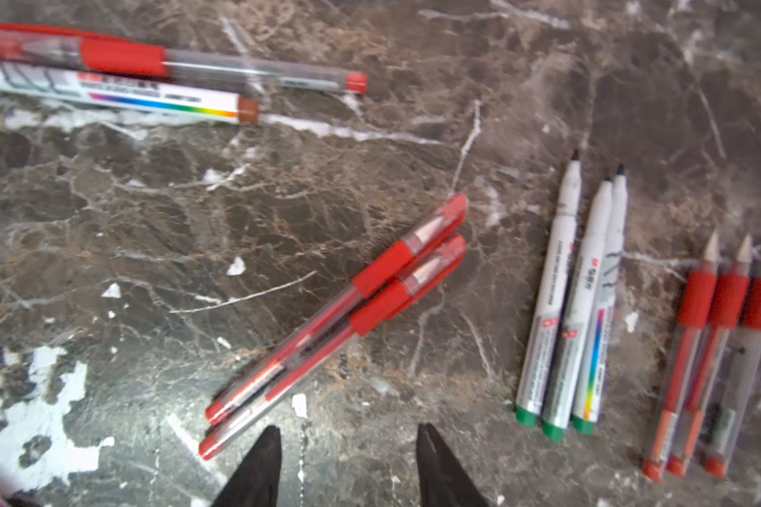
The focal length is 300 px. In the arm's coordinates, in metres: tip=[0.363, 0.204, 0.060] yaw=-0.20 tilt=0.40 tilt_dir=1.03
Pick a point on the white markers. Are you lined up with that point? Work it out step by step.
White markers: at (579, 302)
Where the gripper would land: (330, 352)
Error right in the picture ≈ 0.128 m
Error up in the picture ≈ 0.017 m
Picture right, in the arm's axes = (cos(yaw), sin(yaw)) = (cos(-0.20), sin(-0.20)) = (0.980, -0.199)
Picture up, in the arm's axes = (-sin(yaw), cos(yaw)) = (0.199, 0.980)
Move = error right × picture right + error up × picture up = 0.128 × (0.980, -0.199) + 0.017 × (0.199, 0.980) = (0.129, -0.009) m
Goal = tip + move = (0.363, 0.204) + (0.129, -0.009) = (0.492, 0.195) m
Distance to move = √(0.129² + (-0.009)²) = 0.129 m
Lined up (within 0.02 m)? 0.129 ≥ 0.02, so no
